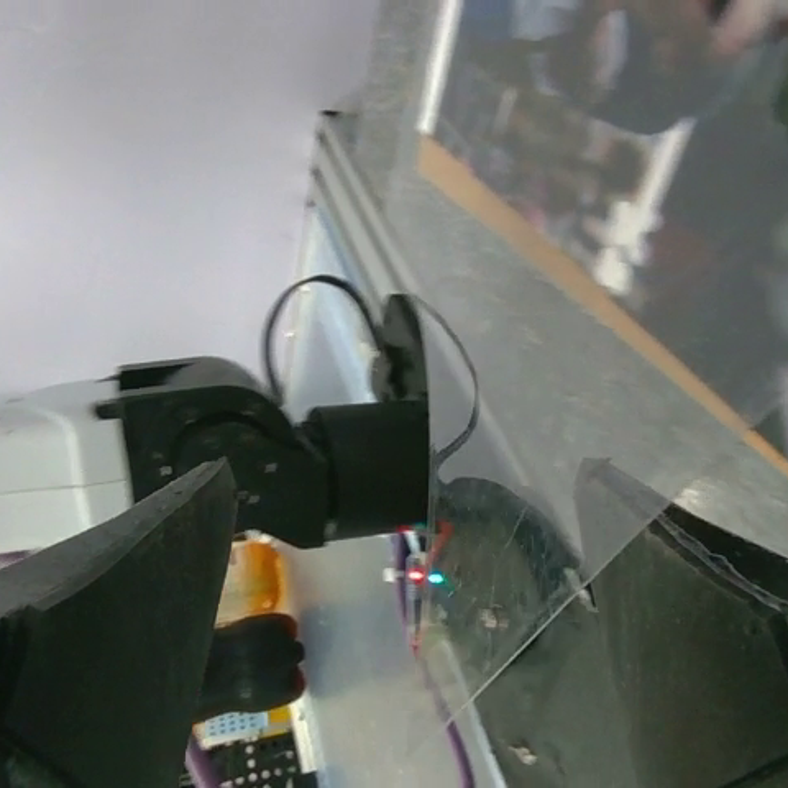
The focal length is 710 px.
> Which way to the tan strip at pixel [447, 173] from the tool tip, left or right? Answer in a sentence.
The lateral correction needed for the tan strip at pixel [447, 173] is to the right.
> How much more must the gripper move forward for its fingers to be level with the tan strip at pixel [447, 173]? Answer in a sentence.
The along-axis distance from the fingertips to the tan strip at pixel [447, 173] works out to 20.8 centimetres.
